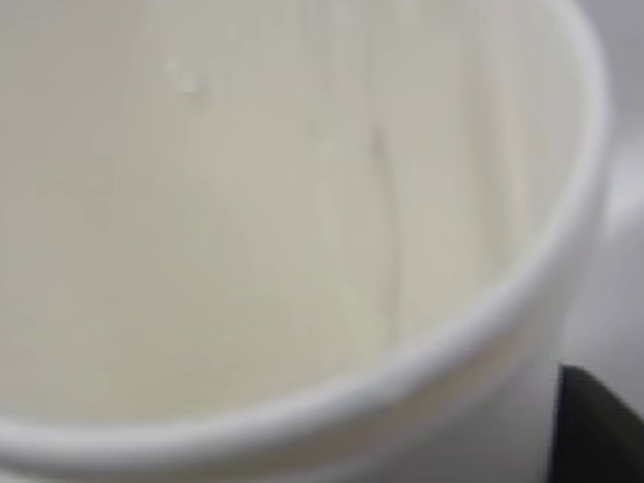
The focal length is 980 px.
I need the actual distance from the point at column 469, row 463 to the point at column 83, row 385, not the on-screen one.

6.1 cm

Find the distance between the point at column 560, row 429 and the camera.

10.3 cm

Which one is more in the foreground, the point at column 469, row 463 or the point at column 107, row 137?

The point at column 469, row 463

Can you measure the point at column 484, row 465 to the point at column 288, row 457?

2.1 cm

What's the camera's distance to the point at column 83, row 385?

12.4 cm

please estimate depth for the point at column 314, row 441

6.6 cm

What is the distance between the camera and the point at column 288, row 457?

6.6 cm

Is distance camera to the point at column 484, row 465 smaller than 5 cm? Return a boolean.

False

